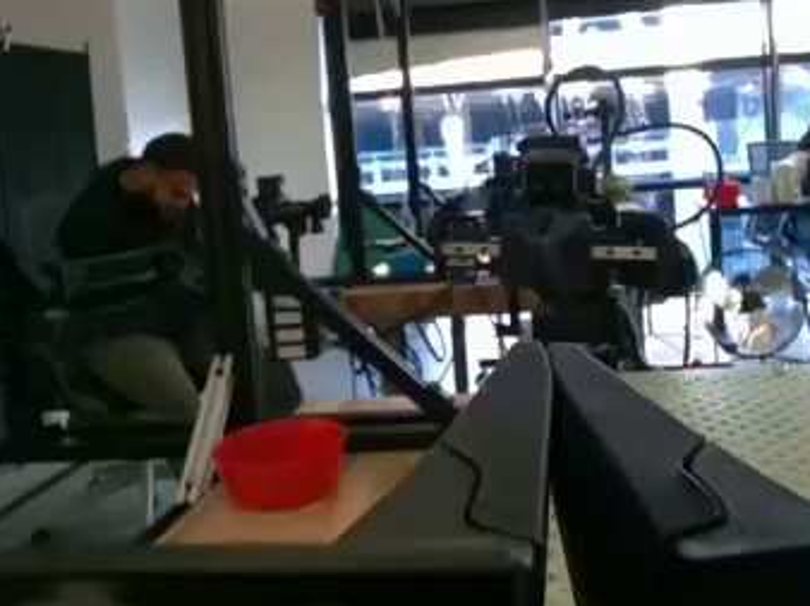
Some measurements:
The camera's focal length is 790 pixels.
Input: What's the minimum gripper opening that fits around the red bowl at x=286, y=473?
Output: Maybe 4.2 in.
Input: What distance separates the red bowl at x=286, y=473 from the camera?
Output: Maybe 25.9 in.
